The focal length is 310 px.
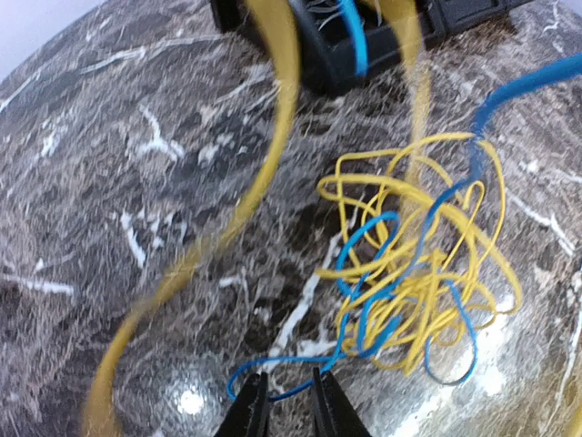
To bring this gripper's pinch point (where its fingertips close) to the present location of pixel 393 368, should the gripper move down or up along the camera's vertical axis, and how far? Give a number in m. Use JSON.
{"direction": "down", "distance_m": 0.018}

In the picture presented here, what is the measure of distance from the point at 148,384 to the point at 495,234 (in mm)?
212

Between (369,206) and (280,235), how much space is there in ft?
0.17

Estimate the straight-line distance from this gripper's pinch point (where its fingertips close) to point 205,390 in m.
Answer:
0.07

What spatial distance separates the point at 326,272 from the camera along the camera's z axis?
156 millimetres

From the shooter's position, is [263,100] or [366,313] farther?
[263,100]

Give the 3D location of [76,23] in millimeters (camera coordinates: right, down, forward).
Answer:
(-288, -274, 308)

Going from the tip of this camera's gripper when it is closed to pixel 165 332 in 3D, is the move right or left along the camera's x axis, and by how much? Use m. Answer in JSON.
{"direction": "left", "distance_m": 0.065}

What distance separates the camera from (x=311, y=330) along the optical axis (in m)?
0.15

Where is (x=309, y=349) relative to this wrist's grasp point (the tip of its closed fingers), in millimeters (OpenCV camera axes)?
(10, 8, 50)

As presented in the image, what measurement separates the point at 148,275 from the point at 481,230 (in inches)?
7.59

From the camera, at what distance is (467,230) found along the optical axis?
0.517 ft

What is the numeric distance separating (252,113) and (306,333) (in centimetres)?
14.2

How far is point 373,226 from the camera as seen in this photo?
0.536 feet

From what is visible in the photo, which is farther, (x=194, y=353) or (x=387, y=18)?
(x=387, y=18)

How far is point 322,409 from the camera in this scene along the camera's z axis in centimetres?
7.0

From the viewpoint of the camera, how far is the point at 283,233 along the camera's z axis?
16.6 cm

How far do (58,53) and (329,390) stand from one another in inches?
17.22

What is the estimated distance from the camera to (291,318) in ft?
0.49

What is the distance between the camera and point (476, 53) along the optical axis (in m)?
0.22

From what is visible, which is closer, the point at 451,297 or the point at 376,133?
the point at 451,297

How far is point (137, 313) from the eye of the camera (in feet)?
0.51

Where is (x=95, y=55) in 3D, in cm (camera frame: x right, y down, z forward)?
(-20.1, -17.5, 26.0)

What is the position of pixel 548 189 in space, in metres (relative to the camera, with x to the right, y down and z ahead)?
(0.185, -0.021, 0.162)

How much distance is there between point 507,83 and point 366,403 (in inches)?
10.43
